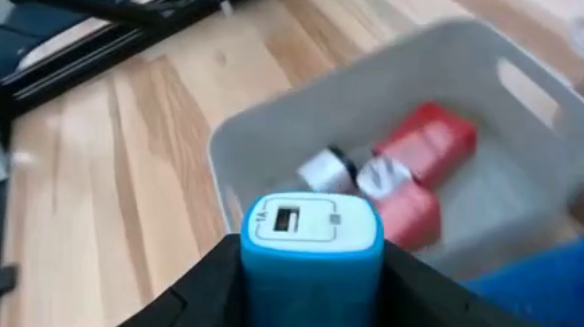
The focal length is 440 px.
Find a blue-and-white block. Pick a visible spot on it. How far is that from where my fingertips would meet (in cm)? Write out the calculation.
Where the fingertips would meet: pixel (308, 255), depth ≈ 10.9 cm
Blue-and-white block: pixel (313, 284), depth ≈ 8.4 cm
Ahead = object depth − fingertip depth = 8.4 − 10.9 = -2.5 cm
Right of the fingertips ≈ -0.1 cm
Down from the fingertips ≈ 0.1 cm
Distance = √(ahead² + right² + down²) = √((-2.5)² + (-0.1)² + 0.1²) = 2.5 cm
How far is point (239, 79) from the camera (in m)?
0.461
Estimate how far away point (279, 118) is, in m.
0.302
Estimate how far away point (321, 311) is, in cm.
8.6
